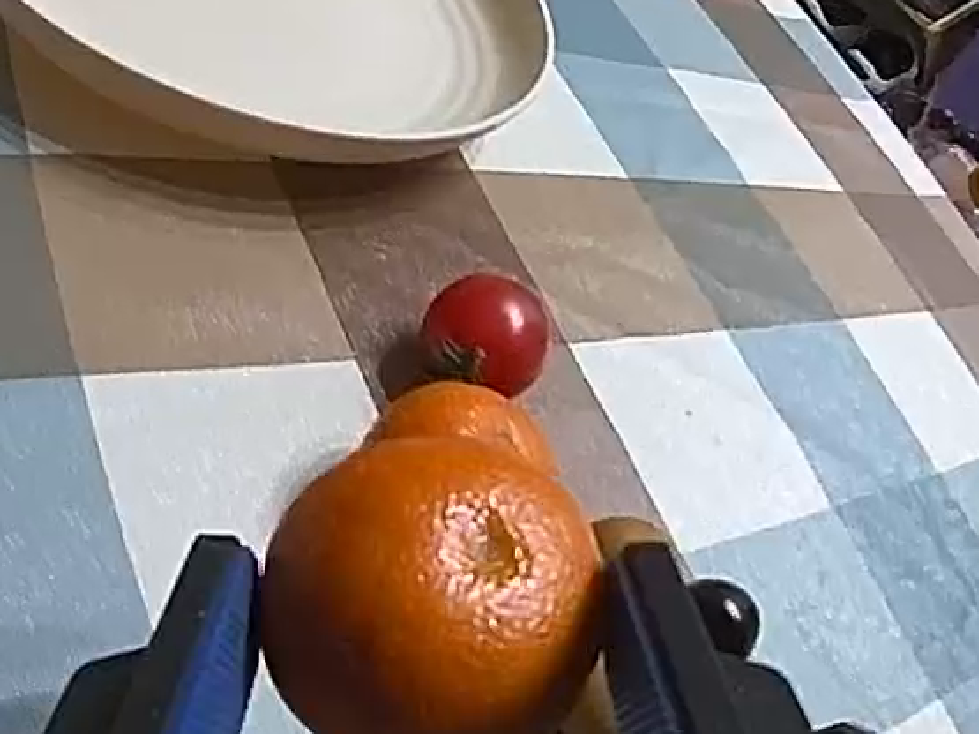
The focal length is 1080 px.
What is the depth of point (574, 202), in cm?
37.7
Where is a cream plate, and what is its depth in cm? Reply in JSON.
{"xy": [385, 34], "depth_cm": 38.6}
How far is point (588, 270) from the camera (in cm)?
35.4
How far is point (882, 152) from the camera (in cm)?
54.5
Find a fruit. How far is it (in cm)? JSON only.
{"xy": [424, 576], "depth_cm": 10.9}
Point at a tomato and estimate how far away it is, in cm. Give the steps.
Pixel: (482, 329)
Edge pixels: (427, 311), (546, 349)
Size in pixels = √((546 − 427)² + (349 − 311)²) = 125 px
Actual size ≈ 3.2 cm
Distance from the camera = focal length × actual size ÷ size in pixels = 1080 × 3.2 ÷ 125 = 27.6 cm
